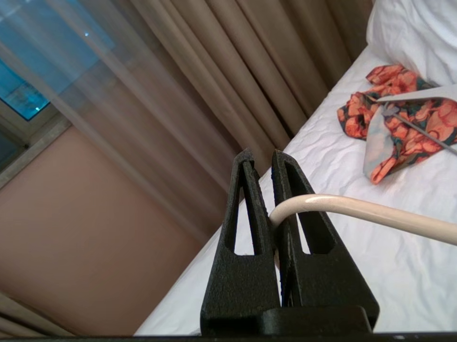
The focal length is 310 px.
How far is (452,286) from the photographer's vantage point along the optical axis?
1.643 ft

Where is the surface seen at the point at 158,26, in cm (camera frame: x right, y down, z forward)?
(-31.6, -64.5, 136.6)

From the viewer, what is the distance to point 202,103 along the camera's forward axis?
5.444ft

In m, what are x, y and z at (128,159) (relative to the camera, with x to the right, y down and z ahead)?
(-0.485, -0.058, 1.483)

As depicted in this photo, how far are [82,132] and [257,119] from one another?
88.7 centimetres

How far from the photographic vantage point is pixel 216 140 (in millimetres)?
1717

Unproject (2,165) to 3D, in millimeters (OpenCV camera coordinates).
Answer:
(-921, -22, 1269)

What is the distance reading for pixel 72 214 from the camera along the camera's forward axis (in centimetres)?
137.9

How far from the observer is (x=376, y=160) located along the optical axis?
0.754 m

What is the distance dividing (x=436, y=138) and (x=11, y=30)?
1464 millimetres

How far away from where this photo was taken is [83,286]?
4.687 ft

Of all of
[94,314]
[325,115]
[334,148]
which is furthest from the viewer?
[94,314]

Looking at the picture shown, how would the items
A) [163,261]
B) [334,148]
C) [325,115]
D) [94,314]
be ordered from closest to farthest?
[334,148]
[325,115]
[94,314]
[163,261]

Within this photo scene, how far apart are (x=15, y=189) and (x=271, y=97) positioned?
1.280 metres

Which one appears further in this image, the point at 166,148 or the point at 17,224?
the point at 166,148

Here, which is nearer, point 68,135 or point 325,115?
point 325,115

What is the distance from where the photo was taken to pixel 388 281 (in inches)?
22.67

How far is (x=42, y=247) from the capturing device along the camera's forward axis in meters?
1.324

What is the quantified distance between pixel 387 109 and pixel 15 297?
1.569 metres

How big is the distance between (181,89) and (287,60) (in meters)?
0.634

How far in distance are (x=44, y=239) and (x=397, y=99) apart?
1445mm

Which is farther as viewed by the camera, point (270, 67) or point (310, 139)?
point (270, 67)

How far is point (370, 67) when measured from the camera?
1057 mm
